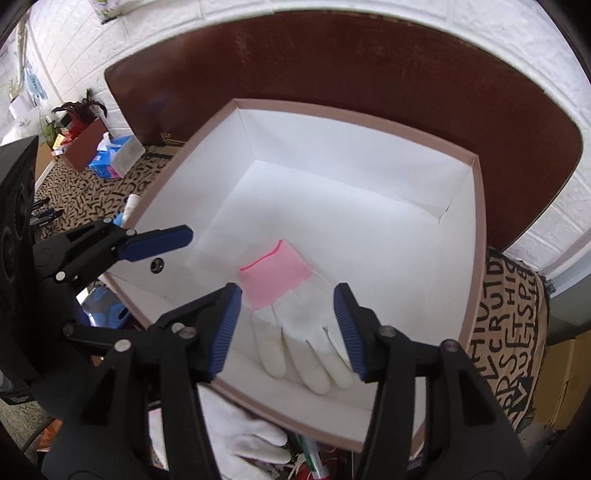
Q: distance between the spot at pixel [98, 169] and the spot at pixel [466, 346]? (Unit: mm)
681 millimetres.
How far is the spot at pixel [223, 298] from where the picture was taken? (Unit: mm)
97 millimetres.
The spot at pixel [226, 294] further away than the spot at pixel [393, 62]?
No.
